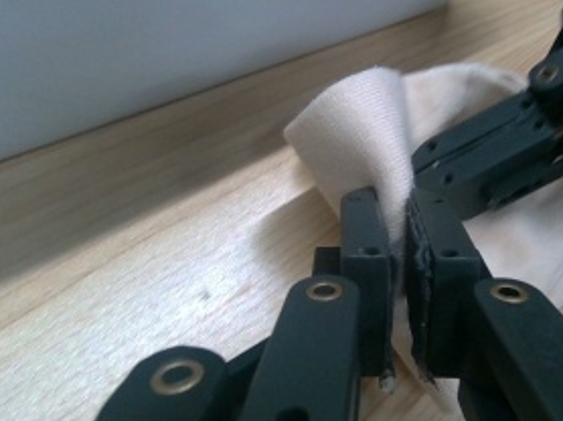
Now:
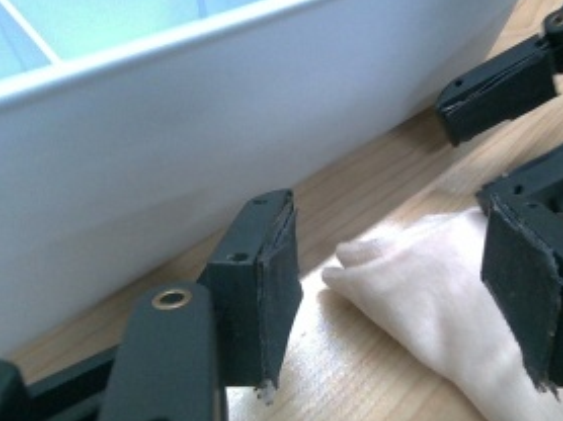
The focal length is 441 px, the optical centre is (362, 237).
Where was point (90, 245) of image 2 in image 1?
[31, 61]
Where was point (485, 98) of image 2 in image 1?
moved
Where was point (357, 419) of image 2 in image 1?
hidden
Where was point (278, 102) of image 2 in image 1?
out of view
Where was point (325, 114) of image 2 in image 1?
out of view
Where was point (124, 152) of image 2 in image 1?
out of view
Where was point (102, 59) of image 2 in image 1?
out of view
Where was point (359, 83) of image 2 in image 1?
out of view
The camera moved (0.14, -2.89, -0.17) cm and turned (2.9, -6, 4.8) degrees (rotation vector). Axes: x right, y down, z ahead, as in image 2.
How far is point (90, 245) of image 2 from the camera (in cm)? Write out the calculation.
Same point in image 1: (31, 61)
Lens distortion: small
With the camera's turn undone = (31, 61) rotated by (-2.9, 6, -4.8) degrees = (92, 121)
Shift in y = 121 - 245 = -124 px
Pixels from centre = 121 - 237 = -116 px
Depth = (focal length * move down - pixels from centre * move ahead) / shift = (441 * (-2.89) - (-116) * (-0.17)) / (-124) = (-1274.49 - 19.72) / (-124) = -1294.21 / (-124) = 10.4 cm
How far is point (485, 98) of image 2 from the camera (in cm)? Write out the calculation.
Same point in image 1: it moved, so can't triangulate
Depth by eye: about 14.6 cm
